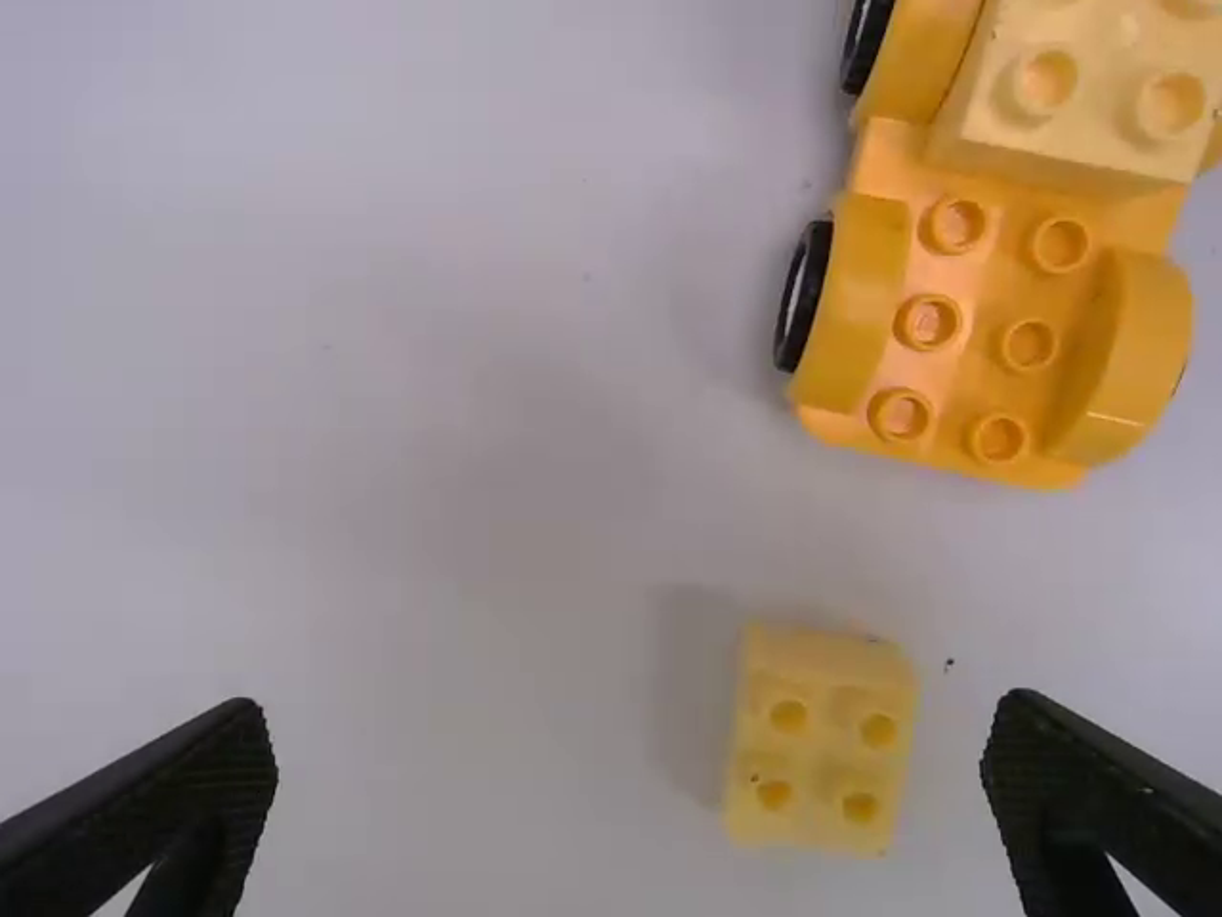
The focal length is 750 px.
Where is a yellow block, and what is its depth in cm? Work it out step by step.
Location: (823, 742)
Opposite edges: (804, 847), (835, 631)
Size in pixels = sqrt((835 - 804)^2 + (847 - 631)^2) = 218 px
Actual size ≈ 4.2 cm
Depth = focal length * actual size / size in pixels = 750 * 4.2 / 218 = 14.4 cm
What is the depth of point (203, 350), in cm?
15.9
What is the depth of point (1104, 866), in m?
0.080
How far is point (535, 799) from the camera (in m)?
0.172
